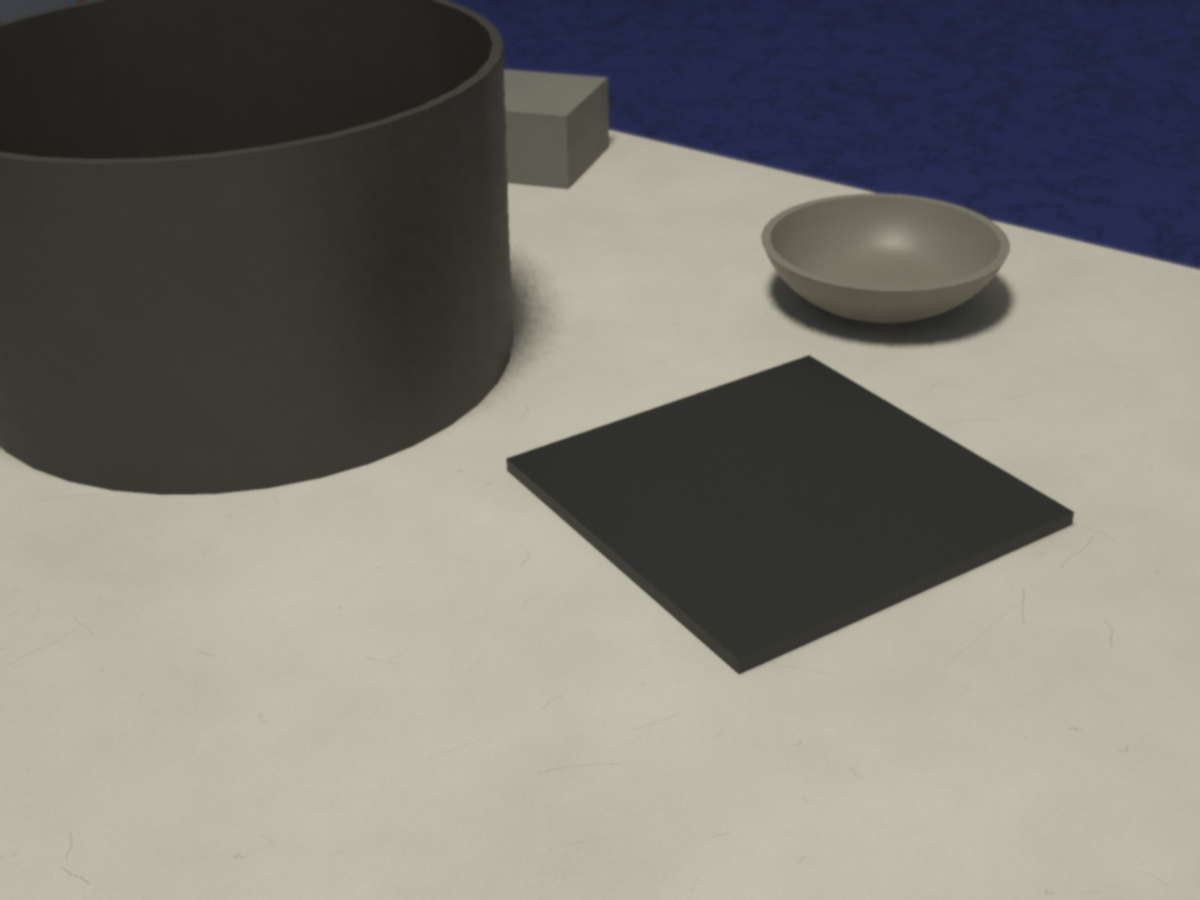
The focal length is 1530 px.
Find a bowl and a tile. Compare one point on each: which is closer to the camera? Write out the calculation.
Bowl: pixel (884, 254), depth ≈ 52.5 cm
Tile: pixel (783, 507), depth ≈ 39.3 cm
Comparison: 39.3 < 52.5
Closer: tile
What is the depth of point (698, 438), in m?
0.424
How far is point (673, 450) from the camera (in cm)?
41.9
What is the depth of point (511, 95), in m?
0.607
